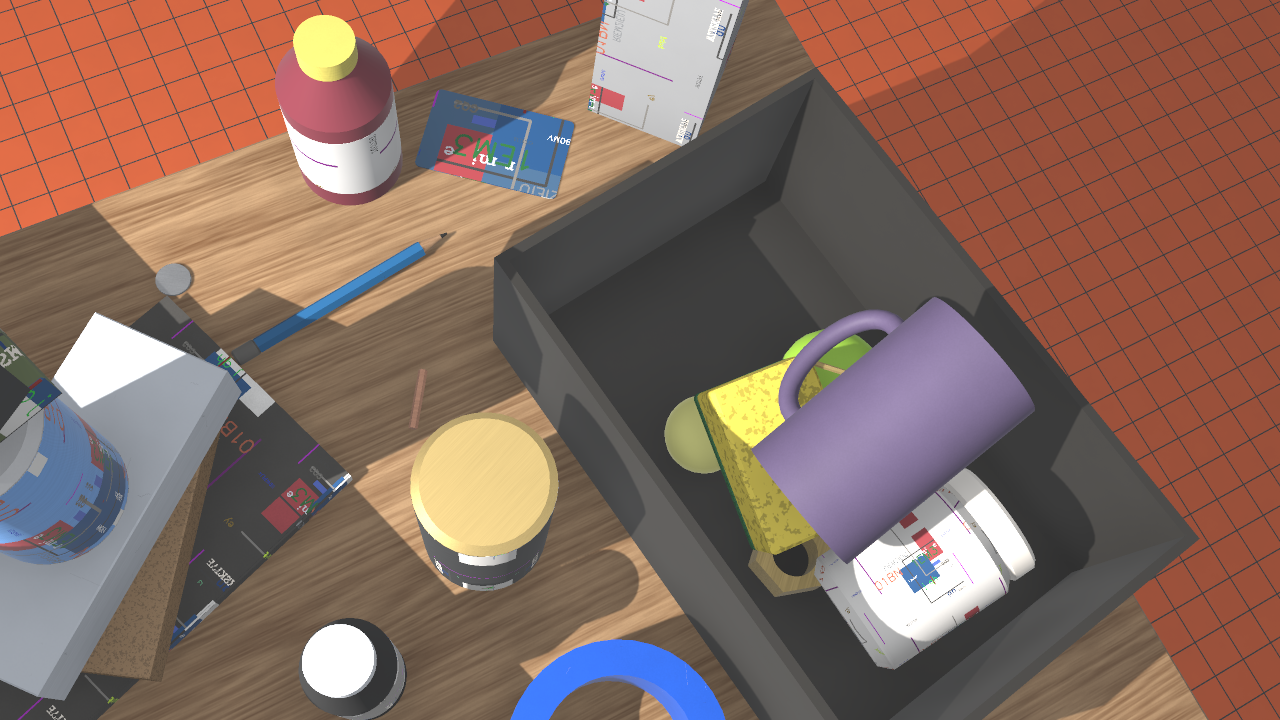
How far away does the pencil near (x=333, y=300) sit from the point where this was shot?

In this image, the depth of the pencil near (x=333, y=300) is roughly 66.9 cm.

Distance of the bottle near (x=352, y=670) from camera < 110 cm?

Yes

Where along the depth axis is the can near (x=484, y=499), counting from the camera?

The can near (x=484, y=499) appears at a camera distance of 53.0 cm.

What depth would a depth sensor at the camera report for the jar near (x=928, y=571)?

In this image, the depth of the jar near (x=928, y=571) is roughly 57.9 cm.

The point at (x=1157, y=663) closer than 100 cm to the lens?

Yes

Give me the depth of the point at (x=74, y=449).

The point at (x=74, y=449) is at a depth of 48.5 cm.

